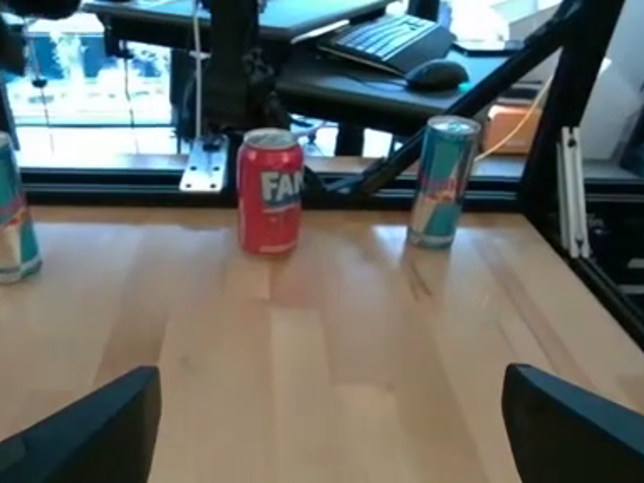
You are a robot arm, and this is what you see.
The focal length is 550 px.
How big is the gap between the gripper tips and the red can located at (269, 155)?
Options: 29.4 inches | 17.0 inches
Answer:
17.0 inches
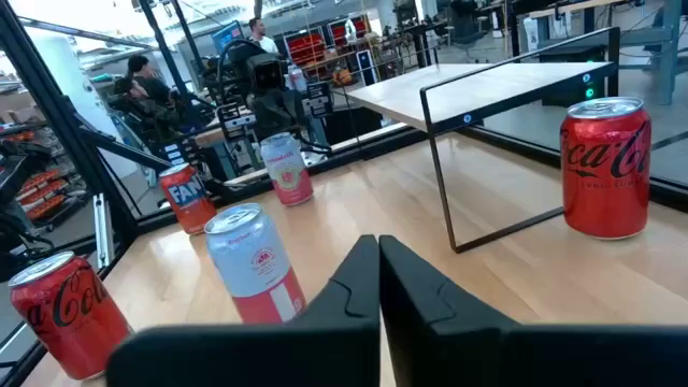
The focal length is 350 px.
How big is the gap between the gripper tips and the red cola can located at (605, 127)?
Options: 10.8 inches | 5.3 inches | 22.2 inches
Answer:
10.8 inches
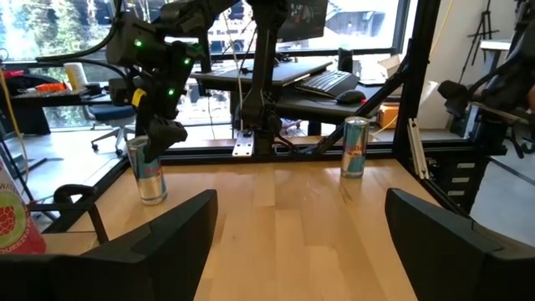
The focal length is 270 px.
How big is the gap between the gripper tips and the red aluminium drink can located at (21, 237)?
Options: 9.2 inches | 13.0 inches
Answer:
9.2 inches
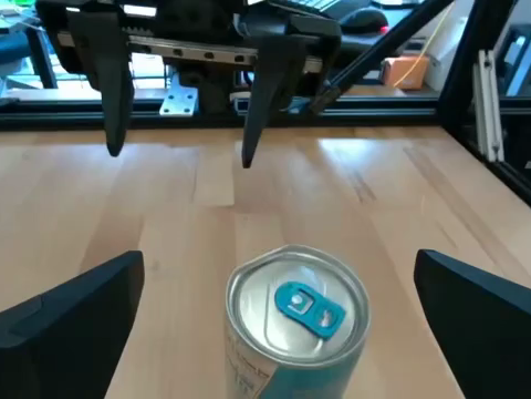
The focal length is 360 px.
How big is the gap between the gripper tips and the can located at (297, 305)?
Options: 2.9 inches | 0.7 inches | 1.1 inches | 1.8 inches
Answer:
1.1 inches
